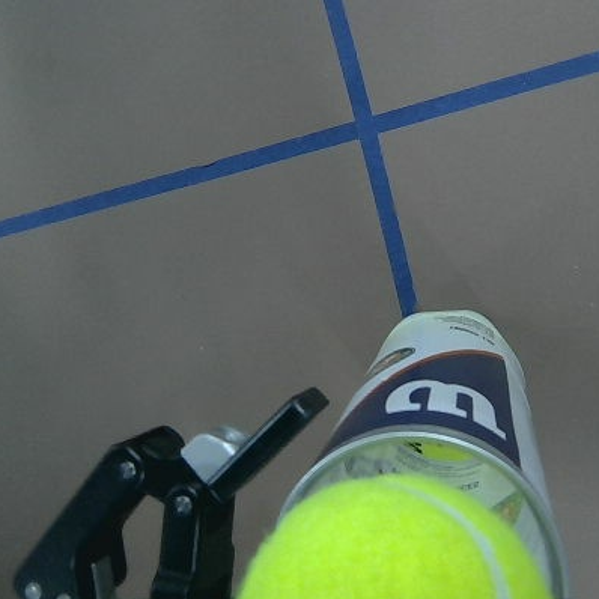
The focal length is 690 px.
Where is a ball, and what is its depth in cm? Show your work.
Location: (383, 545)
Opposite edges: (262, 544), (521, 544)
Size in pixels = 521 - 262 = 259 px
Actual size ≈ 4.9 cm
Depth = focal length · actual size / size in pixels = 690 · 4.9 / 259 = 13.1 cm
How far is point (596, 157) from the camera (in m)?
0.352
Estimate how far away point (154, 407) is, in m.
0.422
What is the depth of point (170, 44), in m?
0.397
